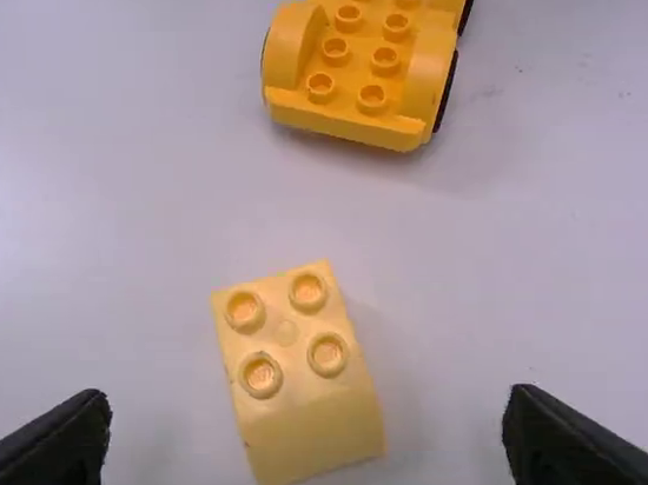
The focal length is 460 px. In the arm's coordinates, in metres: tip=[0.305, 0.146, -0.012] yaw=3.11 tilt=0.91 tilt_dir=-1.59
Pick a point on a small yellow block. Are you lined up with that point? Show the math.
Small yellow block: pixel (301, 385)
Going straight down, the gripper lands at: (310, 418)
Error right in the picture ≈ -0.002 m
Error up in the picture ≈ 0.007 m
Picture right, in the arm's axes = (cos(yaw), sin(yaw)) = (cos(3.11), sin(3.11)) = (-1.000, 0.032)
Picture up, in the arm's axes = (-sin(yaw), cos(yaw)) = (-0.032, -1.000)
Move = error right * picture right + error up * picture up = -0.002 * (-1.000, 0.032) + 0.007 * (-0.032, -1.000) = (0.002, -0.007) m
Target = tip + move = (0.305, 0.146) + (0.002, -0.007) = (0.307, 0.139) m
Length of the move = sqrt(0.002^2 + (-0.007)^2) = 0.007 m
Lined up (within 0.02 m)? 0.007 < 0.02, so yes
